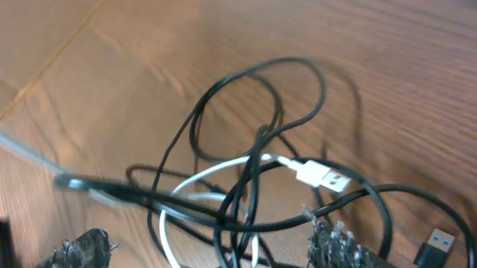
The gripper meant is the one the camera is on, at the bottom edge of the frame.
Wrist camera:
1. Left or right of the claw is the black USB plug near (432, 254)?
Right
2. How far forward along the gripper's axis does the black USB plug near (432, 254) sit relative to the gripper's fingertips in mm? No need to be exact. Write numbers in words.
Eighty millimetres
